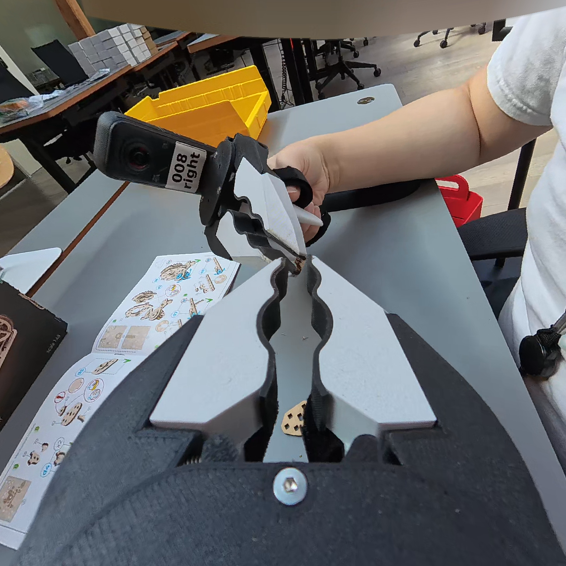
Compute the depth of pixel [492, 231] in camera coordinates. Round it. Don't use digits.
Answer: Forty-two centimetres.
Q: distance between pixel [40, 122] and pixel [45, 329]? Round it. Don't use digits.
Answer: Two hundred forty-two centimetres.
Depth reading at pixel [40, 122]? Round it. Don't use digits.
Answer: Two hundred two centimetres.
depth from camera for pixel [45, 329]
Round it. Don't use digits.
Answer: Thirty-four centimetres.
